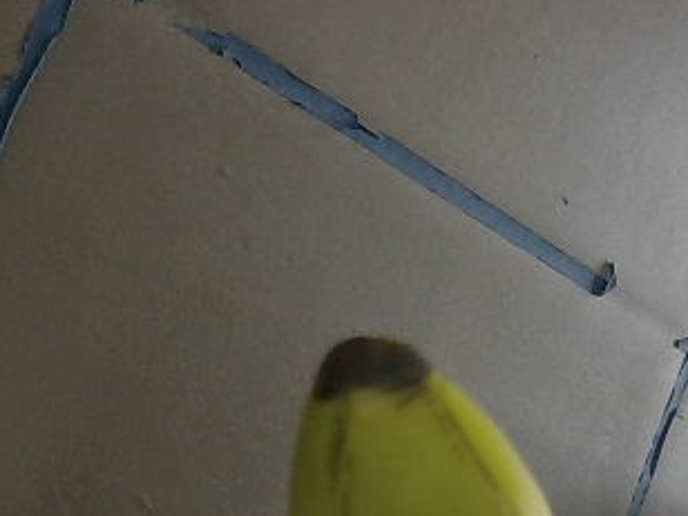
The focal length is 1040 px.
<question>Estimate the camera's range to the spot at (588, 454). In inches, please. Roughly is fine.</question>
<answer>About 21 inches from the camera.</answer>
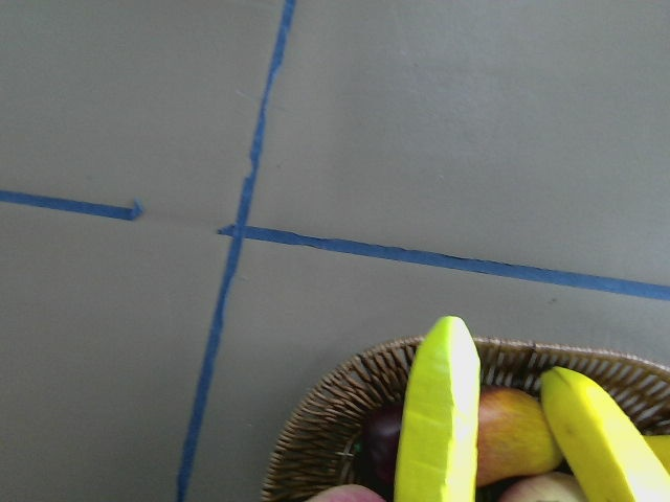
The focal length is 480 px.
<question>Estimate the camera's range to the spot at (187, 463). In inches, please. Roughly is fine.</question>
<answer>About 14 inches from the camera.</answer>
